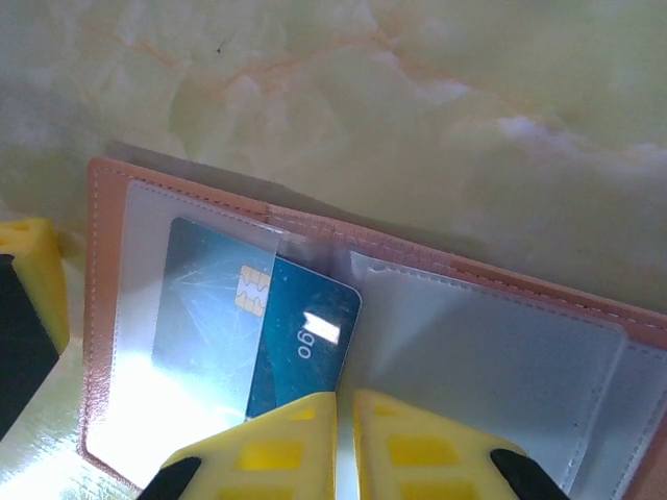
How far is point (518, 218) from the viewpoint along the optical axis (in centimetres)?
8.4

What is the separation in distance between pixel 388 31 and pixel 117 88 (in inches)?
3.09

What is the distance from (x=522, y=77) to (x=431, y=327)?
55 millimetres

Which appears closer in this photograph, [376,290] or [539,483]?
[539,483]

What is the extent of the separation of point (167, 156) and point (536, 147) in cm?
9.3

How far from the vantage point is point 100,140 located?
4.71 inches

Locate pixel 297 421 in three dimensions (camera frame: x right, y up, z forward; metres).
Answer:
(-0.007, -0.032, 0.075)

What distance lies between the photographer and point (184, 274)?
11.3 cm

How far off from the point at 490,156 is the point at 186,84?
0.258 feet

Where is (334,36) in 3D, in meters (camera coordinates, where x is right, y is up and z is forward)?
(-0.001, 0.048, 0.091)

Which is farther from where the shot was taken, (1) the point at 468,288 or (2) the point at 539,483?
(1) the point at 468,288

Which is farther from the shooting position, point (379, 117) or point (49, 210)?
point (49, 210)

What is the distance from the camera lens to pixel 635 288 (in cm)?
7.9

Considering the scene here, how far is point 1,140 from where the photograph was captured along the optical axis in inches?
5.30

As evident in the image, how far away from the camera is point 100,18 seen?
11.2 centimetres

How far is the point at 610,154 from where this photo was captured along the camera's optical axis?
7.6 centimetres

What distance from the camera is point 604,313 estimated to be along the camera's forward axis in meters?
0.079
